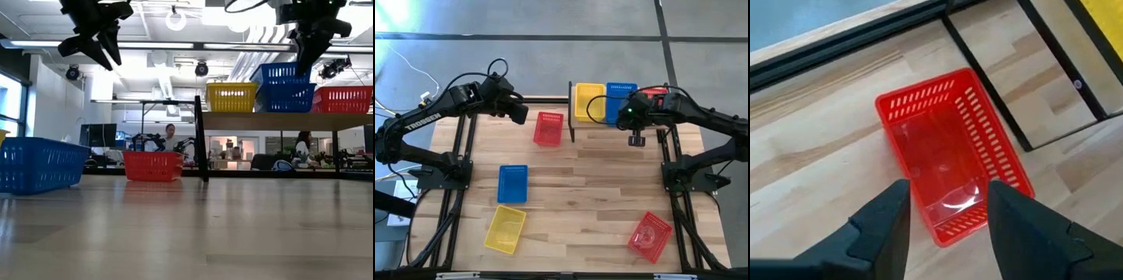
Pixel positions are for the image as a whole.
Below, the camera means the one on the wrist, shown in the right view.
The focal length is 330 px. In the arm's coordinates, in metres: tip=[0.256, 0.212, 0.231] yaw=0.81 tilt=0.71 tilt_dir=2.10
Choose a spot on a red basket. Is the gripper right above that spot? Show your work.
Red basket: at (948, 152)
Where the gripper would land: (880, 232)
Gap right in the picture ≈ 0.073 m
Gap up in the picture ≈ 0.089 m
Picture right, in the arm's axes = (cos(yaw), sin(yaw)) = (cos(0.81), sin(0.81)) = (0.689, 0.724)
Picture up, in the arm's axes = (-sin(yaw), cos(yaw)) = (-0.724, 0.689)
Move = gap right * picture right + gap up * picture up = 0.073 * (0.689, 0.724) + 0.089 * (-0.724, 0.689) = (-0.014, 0.114) m
Target = tip + move = (0.256, 0.212) + (-0.014, 0.114) = (0.242, 0.326) m
Length of the move = sqrt((-0.014)^2 + 0.114^2) = 0.115 m
Lined up (within 0.02 m)? 0.115 >= 0.02, so no
